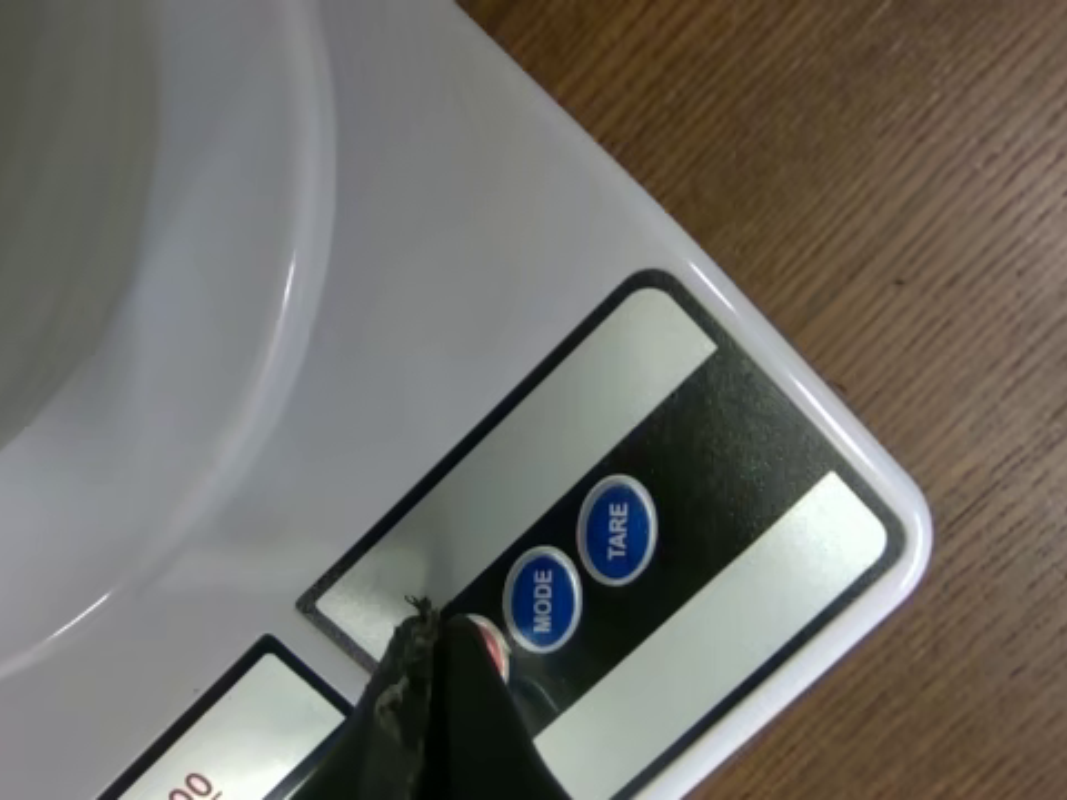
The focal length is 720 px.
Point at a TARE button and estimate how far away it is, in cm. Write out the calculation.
Position in the image: (616, 514)
Opposite edges: (617, 476), (617, 585)
Span in the image = 585 - 476 = 109 px
True span ~ 1.6 cm
Distance = focal length * true span / span in the image = 720 * 1.6 / 109 = 10.6 cm
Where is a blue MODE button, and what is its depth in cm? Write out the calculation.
Position in the image: (543, 585)
Opposite edges: (543, 547), (543, 652)
Span in the image = 652 - 547 = 105 px
True span ~ 1.5 cm
Distance = focal length * true span / span in the image = 720 * 1.5 / 105 = 10.3 cm
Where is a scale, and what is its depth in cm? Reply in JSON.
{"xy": [532, 441], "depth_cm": 9.9}
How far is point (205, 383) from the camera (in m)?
0.090
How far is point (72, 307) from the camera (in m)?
0.085
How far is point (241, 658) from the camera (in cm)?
10.3
